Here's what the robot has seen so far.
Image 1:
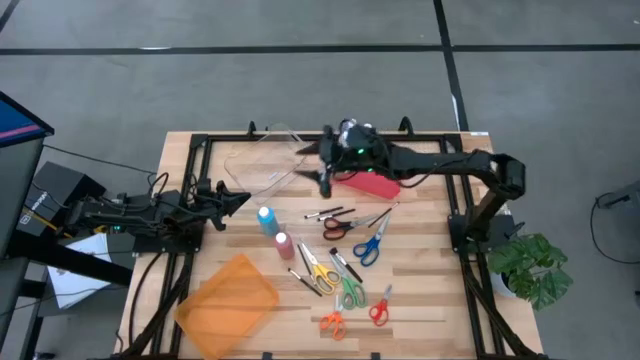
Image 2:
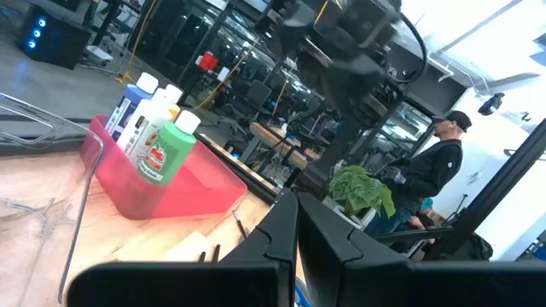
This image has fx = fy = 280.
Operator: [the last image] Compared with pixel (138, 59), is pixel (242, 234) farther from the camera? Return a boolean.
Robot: False
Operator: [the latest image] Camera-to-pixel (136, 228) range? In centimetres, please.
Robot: The camera is 37.5 centimetres from pixel (136, 228).
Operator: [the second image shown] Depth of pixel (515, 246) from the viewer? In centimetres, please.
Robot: 325.4 centimetres or so.
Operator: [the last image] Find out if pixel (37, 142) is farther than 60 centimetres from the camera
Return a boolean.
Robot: False
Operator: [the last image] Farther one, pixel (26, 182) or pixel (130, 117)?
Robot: It's pixel (130, 117).
